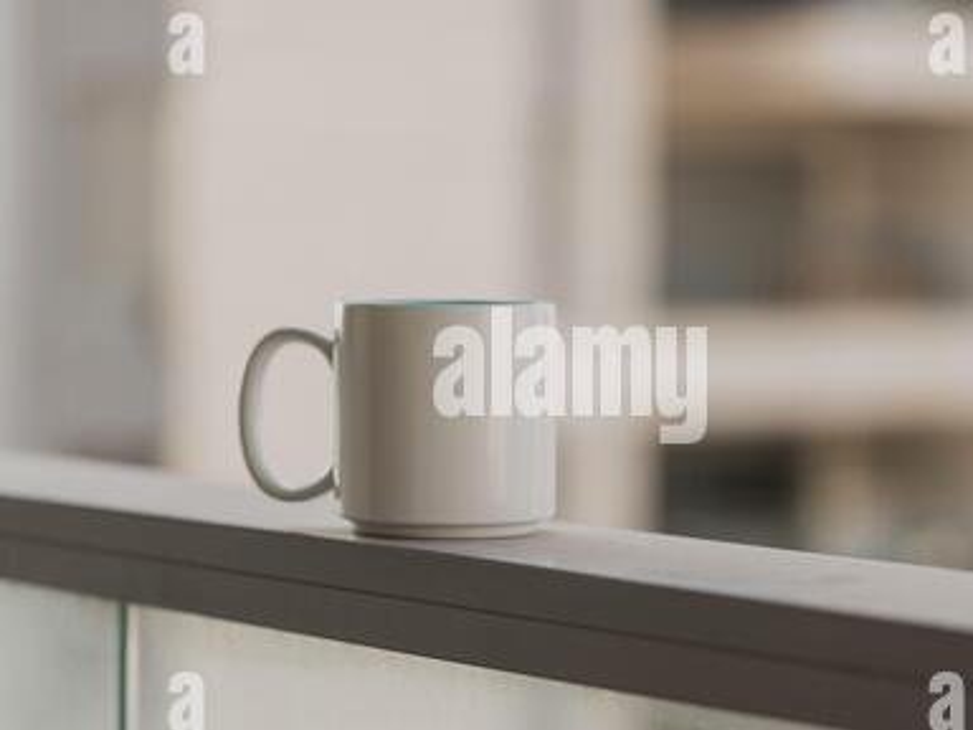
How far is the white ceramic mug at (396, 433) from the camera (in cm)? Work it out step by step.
Endpoints: (238, 418), (556, 420)
Physical span ~ 12.4 cm
Apparent span = sqrt((556 - 238)**2 + (420 - 418)**2) = 318 px
Focal length ~ 5290 px
Distance = focal length * physical span / apparent span = 5290 * 12.4 / 318 = 206.3 cm
